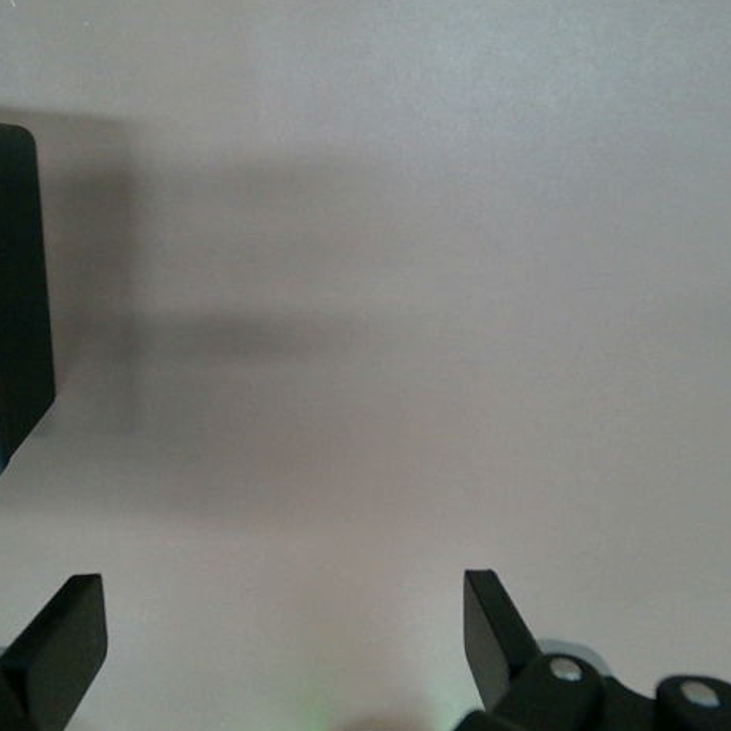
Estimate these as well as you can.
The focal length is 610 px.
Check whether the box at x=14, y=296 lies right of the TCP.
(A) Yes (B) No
B
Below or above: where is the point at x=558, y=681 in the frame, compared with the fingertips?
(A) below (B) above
A
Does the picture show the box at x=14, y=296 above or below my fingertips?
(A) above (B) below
A
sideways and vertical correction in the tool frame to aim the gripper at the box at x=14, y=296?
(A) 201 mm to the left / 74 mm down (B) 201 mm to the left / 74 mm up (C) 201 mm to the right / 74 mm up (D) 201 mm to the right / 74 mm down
B
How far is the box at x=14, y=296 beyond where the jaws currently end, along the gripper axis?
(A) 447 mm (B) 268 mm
B
